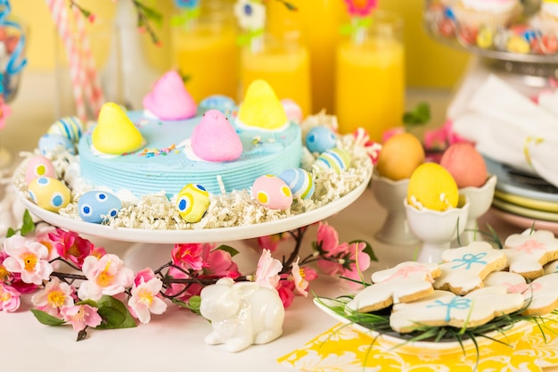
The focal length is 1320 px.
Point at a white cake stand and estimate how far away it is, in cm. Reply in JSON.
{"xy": [168, 238], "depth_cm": 107.6}
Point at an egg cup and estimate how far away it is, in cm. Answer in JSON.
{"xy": [394, 210], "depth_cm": 128.1}
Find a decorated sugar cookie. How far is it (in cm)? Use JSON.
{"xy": [455, 310], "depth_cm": 102.9}
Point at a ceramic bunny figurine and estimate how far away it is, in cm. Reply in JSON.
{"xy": [242, 313], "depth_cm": 106.9}
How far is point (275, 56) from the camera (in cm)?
144.6
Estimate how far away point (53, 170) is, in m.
1.175
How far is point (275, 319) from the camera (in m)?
1.079
